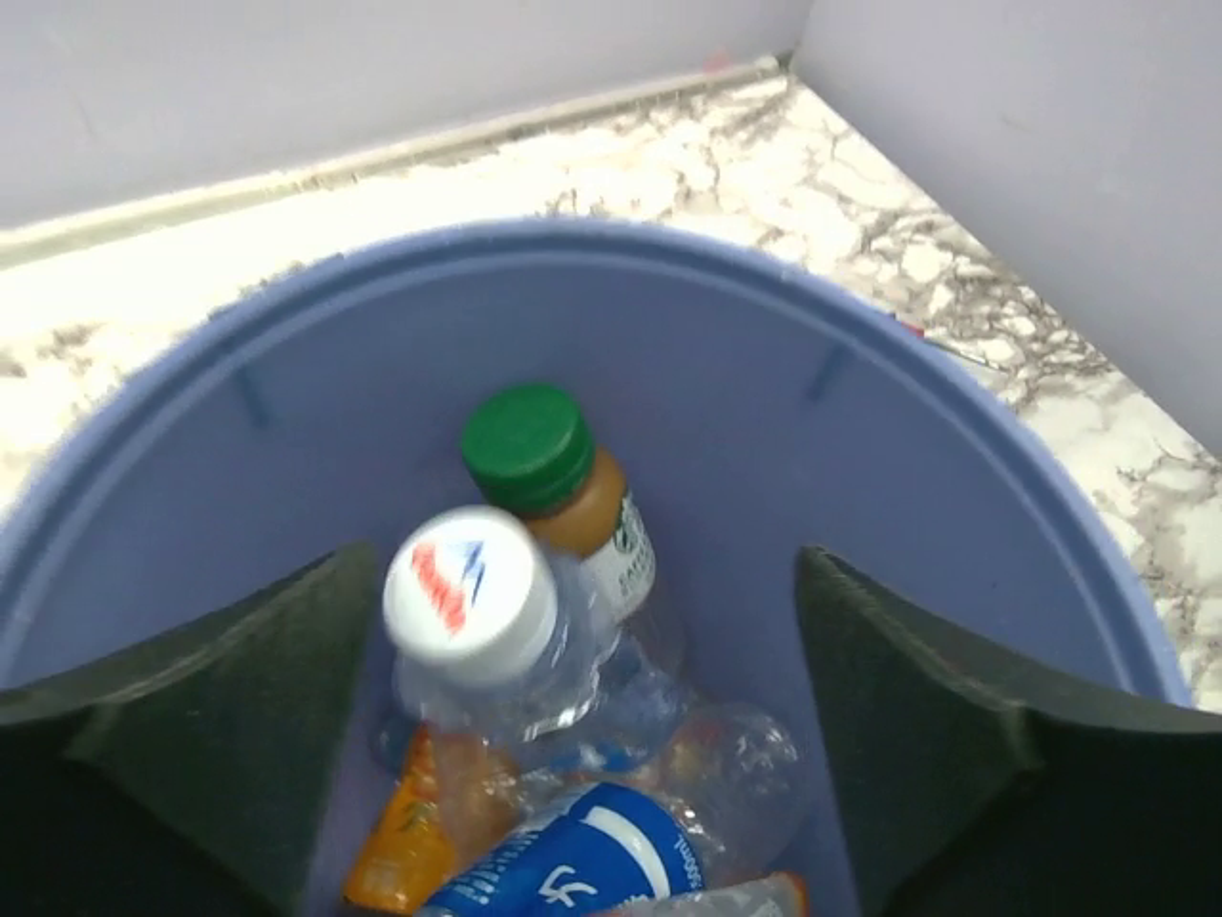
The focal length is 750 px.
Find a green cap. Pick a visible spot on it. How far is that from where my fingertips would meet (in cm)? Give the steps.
Where the fingertips would meet: at (583, 562), depth ≈ 14.9 cm
Green cap: at (527, 444), depth ≈ 22.3 cm
Ahead = object depth − fingertip depth = 22.3 − 14.9 = 7.4 cm
Right of the fingertips ≈ -2.0 cm
Down from the fingertips ≈ -2.6 cm
Straight-line distance = √(ahead² + right² + down²) = √(7.4² + (-2.0)² + (-2.6)²) = 8.1 cm
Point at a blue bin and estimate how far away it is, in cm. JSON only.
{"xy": [774, 419], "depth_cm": 23.9}
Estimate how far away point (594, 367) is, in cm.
23.6
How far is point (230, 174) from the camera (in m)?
0.58
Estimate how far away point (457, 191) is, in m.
0.61
